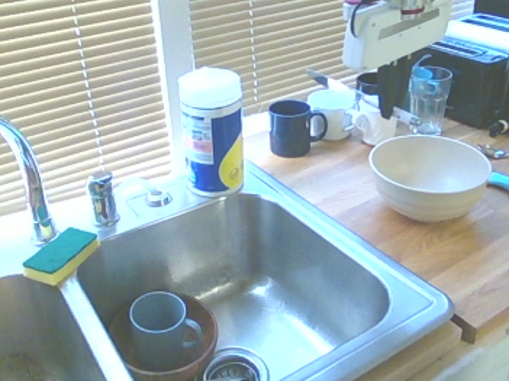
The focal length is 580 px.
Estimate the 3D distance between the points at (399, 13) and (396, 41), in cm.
3.8
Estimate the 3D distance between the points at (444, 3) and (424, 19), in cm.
4.1
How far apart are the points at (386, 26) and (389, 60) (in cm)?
5.6
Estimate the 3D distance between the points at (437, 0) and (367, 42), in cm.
13.1
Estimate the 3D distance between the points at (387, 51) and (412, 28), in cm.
5.4
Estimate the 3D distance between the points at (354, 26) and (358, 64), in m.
0.048
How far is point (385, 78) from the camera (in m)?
0.807
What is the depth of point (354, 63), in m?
0.737
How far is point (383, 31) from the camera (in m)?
0.746
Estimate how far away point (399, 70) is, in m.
0.815
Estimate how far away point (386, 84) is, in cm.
81.1
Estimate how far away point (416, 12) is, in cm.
75.2
